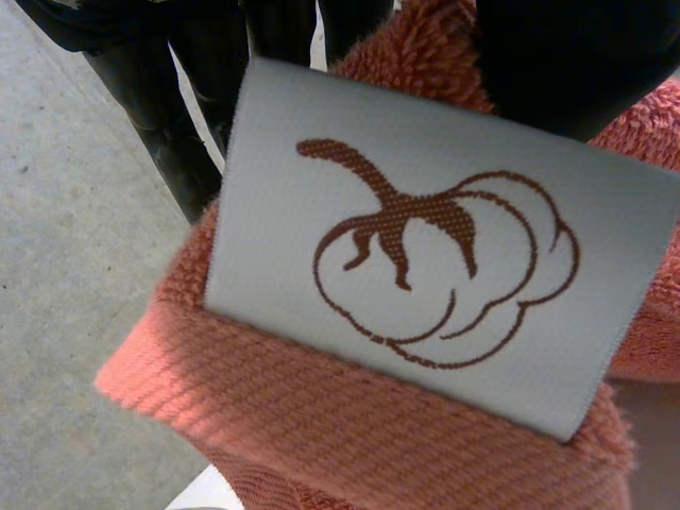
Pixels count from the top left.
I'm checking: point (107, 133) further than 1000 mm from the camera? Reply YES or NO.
NO.
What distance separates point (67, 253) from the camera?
Around 577 mm.
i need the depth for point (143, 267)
Around 616 mm.
